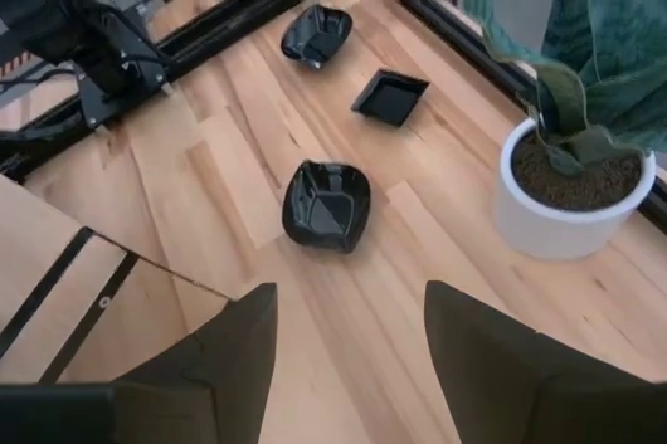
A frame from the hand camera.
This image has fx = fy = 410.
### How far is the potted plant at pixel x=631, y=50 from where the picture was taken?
About 21.7 cm.

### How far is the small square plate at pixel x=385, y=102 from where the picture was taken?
About 43.6 cm.

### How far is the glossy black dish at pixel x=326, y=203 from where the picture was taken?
About 37.3 cm.

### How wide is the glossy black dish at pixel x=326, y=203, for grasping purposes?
It measures about 7.8 cm.

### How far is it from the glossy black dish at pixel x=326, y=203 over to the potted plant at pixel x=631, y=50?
Roughly 23.5 cm in a straight line.

